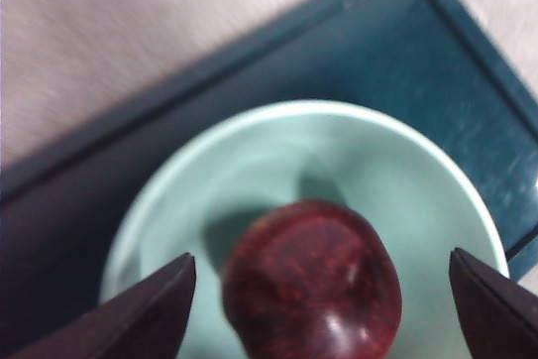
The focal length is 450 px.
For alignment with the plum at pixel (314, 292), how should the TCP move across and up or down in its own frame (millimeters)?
Left: 4 mm / down: 13 mm.
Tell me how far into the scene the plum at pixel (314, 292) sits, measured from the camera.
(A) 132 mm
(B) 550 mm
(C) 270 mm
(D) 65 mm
A
